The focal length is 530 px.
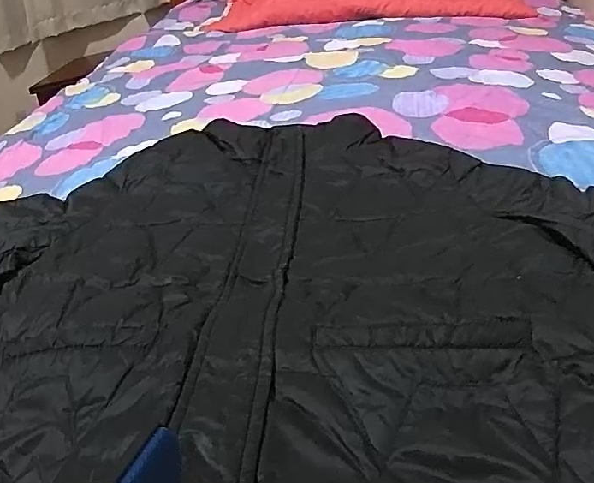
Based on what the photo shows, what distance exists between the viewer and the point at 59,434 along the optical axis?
281 mm

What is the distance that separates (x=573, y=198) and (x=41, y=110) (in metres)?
1.061

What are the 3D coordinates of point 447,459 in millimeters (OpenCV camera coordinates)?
(76, 114, 250)

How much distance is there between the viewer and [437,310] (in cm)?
33.7

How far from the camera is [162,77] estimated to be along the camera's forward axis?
3.540ft

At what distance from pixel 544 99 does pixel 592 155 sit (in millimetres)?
190

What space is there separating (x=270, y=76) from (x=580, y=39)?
731 millimetres

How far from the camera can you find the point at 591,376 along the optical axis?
0.268m

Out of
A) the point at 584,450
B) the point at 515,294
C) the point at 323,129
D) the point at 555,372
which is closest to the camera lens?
the point at 584,450

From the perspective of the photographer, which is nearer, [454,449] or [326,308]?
[454,449]

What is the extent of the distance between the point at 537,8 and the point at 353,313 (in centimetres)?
141.5

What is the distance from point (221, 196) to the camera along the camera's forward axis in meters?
0.517

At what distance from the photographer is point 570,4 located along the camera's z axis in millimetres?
1450

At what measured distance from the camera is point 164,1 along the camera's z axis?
1869 millimetres

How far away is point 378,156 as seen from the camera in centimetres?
53.7

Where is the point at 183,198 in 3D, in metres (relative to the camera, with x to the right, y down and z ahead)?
(-0.114, -0.044, 0.518)

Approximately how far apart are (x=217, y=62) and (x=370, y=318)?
0.955 meters

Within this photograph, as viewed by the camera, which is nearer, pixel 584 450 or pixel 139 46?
pixel 584 450

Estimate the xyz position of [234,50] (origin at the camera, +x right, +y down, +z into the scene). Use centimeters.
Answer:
(-16.4, -46.0, 121.2)

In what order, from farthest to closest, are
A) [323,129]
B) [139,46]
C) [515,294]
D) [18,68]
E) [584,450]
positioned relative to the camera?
1. [18,68]
2. [139,46]
3. [323,129]
4. [515,294]
5. [584,450]

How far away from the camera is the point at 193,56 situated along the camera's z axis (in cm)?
120.7

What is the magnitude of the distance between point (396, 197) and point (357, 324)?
0.177 m

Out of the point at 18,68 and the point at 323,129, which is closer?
the point at 323,129
